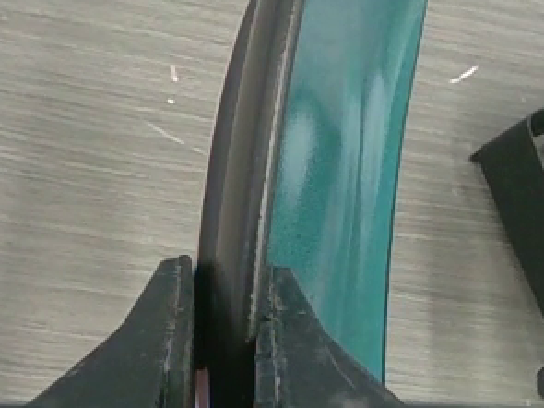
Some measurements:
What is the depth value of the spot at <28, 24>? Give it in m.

~0.446 m

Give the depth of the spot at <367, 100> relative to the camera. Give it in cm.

~17.4 cm

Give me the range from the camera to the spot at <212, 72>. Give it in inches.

~18.4 in

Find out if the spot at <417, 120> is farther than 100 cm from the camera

no

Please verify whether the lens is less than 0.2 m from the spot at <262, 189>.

yes

